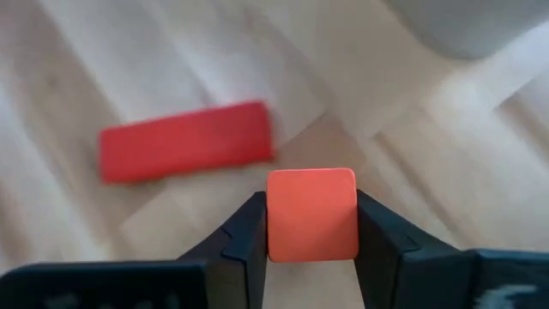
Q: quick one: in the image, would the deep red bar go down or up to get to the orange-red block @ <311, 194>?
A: Down.
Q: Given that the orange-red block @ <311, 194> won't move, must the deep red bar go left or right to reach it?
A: Right.
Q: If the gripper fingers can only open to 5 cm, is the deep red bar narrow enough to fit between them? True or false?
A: True.
